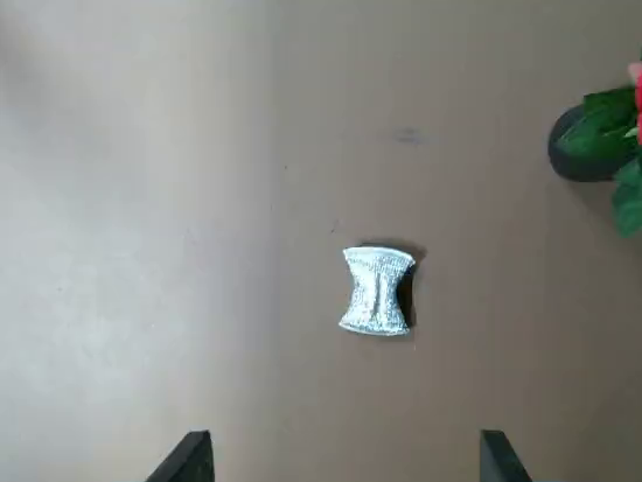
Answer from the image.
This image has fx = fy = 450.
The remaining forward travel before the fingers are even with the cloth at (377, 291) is 432 mm.
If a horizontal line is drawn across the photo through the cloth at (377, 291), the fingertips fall below it.
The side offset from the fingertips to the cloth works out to 10 mm right.
